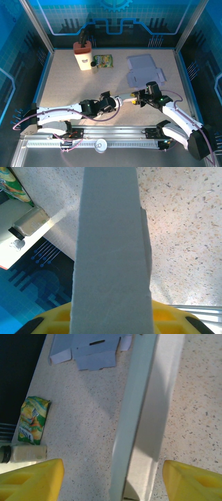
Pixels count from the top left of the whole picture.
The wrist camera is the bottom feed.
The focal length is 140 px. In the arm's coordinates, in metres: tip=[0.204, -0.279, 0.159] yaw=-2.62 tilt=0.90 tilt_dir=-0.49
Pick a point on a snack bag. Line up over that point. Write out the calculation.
Snack bag: pixel (31, 421)
Going straight down, the gripper lands at: (165, 458)
Offset right in the image ≈ -0.384 m
Offset up in the image ≈ 0.101 m
Image right, in the arm's axes = (cos(yaw), sin(yaw)) = (cos(-2.62), sin(-2.62)) = (-0.867, -0.498)
Image up, in the arm's axes = (-sin(yaw), cos(yaw)) = (0.498, -0.867)
Move = offset right × image right + offset up × image up = -0.384 × (-0.867, -0.498) + 0.101 × (0.498, -0.867) = (0.383, 0.104) m
Target = tip + move = (0.204, -0.279) + (0.383, 0.104) = (0.587, -0.175) m
Distance to move = √(0.383² + 0.104²) = 0.397 m
Lined up before the move (within 0.02 m)? 0.397 ≥ 0.02, so no
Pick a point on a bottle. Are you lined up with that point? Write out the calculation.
Bottle: pixel (26, 453)
Going straight down, the gripper lands at: (165, 458)
Offset right in the image ≈ -0.332 m
Offset up in the image ≈ 0.005 m
Image right, in the arm's axes = (cos(yaw), sin(yaw)) = (cos(-2.62), sin(-2.62)) = (-0.867, -0.498)
Image up, in the arm's axes = (-sin(yaw), cos(yaw)) = (0.498, -0.867)
Move = offset right × image right + offset up × image up = -0.332 × (-0.867, -0.498) + 0.005 × (0.498, -0.867) = (0.290, 0.161) m
Target = tip + move = (0.204, -0.279) + (0.290, 0.161) = (0.494, -0.118) m
Distance to move = √(0.290² + 0.161²) = 0.332 m
Lined up (within 0.02 m)? 0.332 ≥ 0.02, so no
